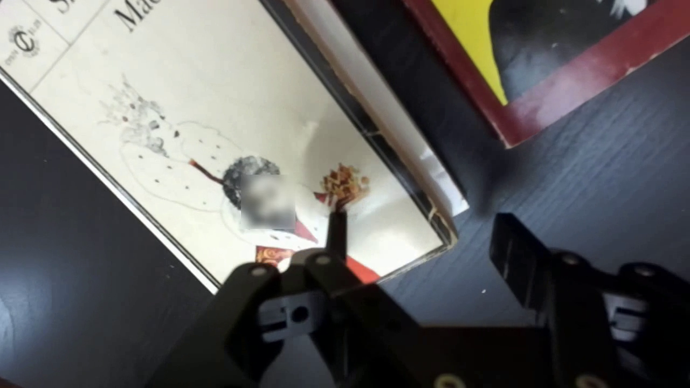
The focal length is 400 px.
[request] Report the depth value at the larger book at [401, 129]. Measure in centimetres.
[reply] Around 16.7 cm
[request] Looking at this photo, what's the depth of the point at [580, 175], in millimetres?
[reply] Around 172 mm
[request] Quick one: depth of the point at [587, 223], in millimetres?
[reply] Around 181 mm
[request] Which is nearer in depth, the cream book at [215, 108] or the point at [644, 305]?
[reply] The point at [644, 305]
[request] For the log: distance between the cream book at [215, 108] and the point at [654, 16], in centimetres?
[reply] Around 16.5 cm
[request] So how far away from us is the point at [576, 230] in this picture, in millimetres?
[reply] Around 182 mm
